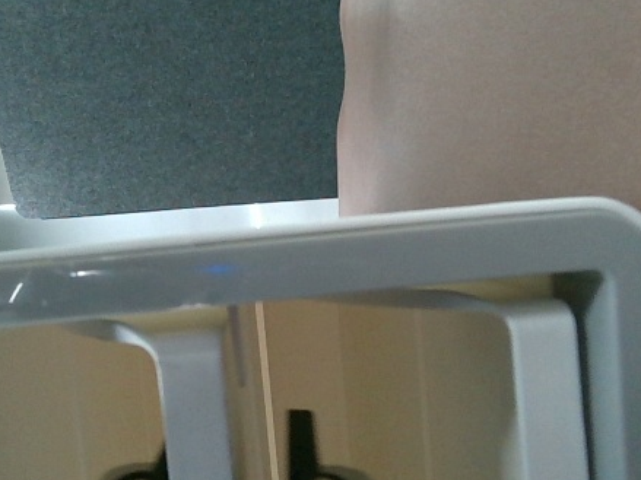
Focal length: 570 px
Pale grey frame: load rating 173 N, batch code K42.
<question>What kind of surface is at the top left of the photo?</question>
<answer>A dark, speckled grey surface</answer>
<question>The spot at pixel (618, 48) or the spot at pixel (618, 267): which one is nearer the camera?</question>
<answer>spot at pixel (618, 267)</answer>
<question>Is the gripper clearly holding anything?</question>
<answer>No, nothing can clearly be seen held in a gripper.</answer>
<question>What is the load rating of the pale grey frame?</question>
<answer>The load rating of the pale grey frame is 173 N.</answer>
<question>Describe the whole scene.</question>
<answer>A glossy pale grey frame with rounded corners runs across the photo, with tan or beige surfaces and some dark parts visible through its openings. Above it are a dark speckled surface on the left and a plain pinkish-beige surface on the right.</answer>
